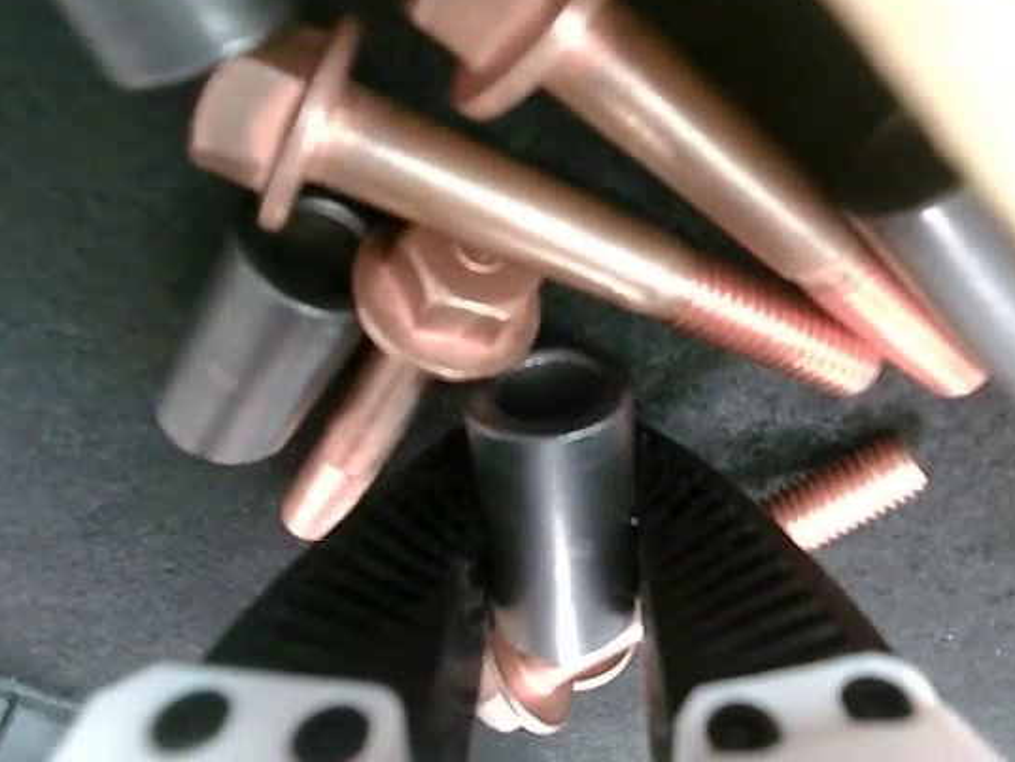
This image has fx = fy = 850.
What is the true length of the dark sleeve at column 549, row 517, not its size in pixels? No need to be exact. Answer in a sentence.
The longest side of the dark sleeve at column 549, row 517 is approximately 4 cm.
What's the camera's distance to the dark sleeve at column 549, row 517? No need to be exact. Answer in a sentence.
The distance between the lens and the dark sleeve at column 549, row 517 is 10 cm.
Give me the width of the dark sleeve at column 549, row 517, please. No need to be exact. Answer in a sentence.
Width-wise, the dark sleeve at column 549, row 517 comes in at 2 cm.
